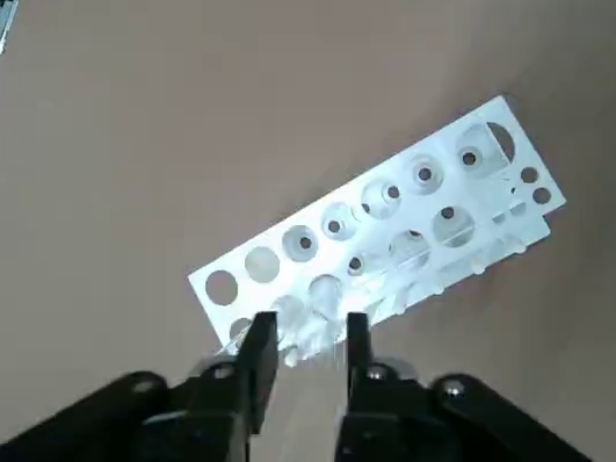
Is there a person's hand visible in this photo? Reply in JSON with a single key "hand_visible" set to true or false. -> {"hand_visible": false}
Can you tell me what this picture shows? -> A black two-fingered gripper reaches toward a white rack with round holes, with clear tube-like items near its fingertips, on a plain brownish surface.
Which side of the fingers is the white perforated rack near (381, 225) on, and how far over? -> Right: 3.2 centimeters.
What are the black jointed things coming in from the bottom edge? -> Robot gripper fingers
